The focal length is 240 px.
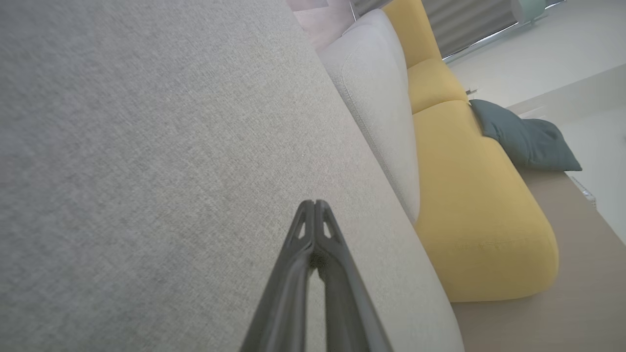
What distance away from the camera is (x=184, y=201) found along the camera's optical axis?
128mm

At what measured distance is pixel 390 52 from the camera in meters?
1.239

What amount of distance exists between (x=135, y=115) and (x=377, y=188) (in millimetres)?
311

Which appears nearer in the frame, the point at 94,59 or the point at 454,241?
the point at 94,59

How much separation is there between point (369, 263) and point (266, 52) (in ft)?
0.800

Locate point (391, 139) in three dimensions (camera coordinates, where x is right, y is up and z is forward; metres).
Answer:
(0.222, 0.134, 0.671)

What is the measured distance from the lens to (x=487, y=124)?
1.060m

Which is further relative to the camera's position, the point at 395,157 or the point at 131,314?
the point at 395,157

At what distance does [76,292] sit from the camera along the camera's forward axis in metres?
0.089

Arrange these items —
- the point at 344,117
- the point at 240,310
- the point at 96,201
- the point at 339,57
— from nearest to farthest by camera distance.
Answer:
the point at 96,201 → the point at 240,310 → the point at 344,117 → the point at 339,57

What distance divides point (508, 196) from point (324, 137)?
76.5 cm

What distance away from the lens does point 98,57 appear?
0.113 metres

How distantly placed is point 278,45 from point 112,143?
20.6 cm

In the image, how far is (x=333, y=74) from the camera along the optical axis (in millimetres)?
571

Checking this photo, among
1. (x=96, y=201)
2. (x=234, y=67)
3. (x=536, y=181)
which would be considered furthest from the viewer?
(x=536, y=181)

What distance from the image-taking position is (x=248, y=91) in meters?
0.190

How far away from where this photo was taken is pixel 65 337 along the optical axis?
83 millimetres

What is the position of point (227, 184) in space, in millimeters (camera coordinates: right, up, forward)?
(-54, 2, 151)

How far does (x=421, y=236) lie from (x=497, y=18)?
11.298 feet

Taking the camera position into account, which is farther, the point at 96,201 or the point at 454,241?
the point at 454,241

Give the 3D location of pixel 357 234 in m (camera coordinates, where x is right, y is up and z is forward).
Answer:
(0.049, -0.053, 0.262)

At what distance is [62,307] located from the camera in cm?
8.5

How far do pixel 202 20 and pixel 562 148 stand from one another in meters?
1.453
